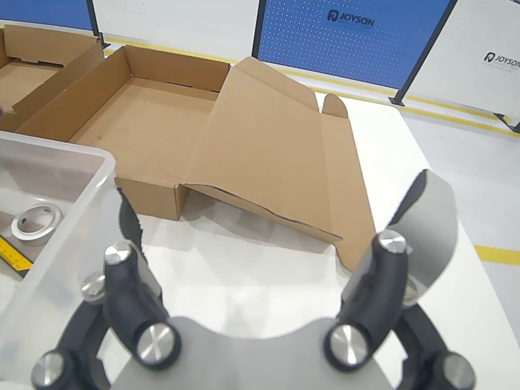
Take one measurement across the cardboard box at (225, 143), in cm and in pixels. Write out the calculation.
Real size ≈ 47.9 cm
Edge pixels: (55, 98), (363, 180)
Size in pixels = √((363 - 55)² + (180 - 98)²) = 319 px
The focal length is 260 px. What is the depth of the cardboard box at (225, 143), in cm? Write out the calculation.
Distance = focal length × real size / size in pixels = 260 × 47.9 / 319 = 39.0 cm
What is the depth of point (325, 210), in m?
0.349
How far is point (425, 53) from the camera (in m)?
2.170
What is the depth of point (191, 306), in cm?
25.1
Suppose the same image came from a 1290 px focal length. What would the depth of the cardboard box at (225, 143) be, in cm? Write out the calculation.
Distance = focal length × real size / size in pixels = 1290 × 47.9 / 319 = 193.7 cm
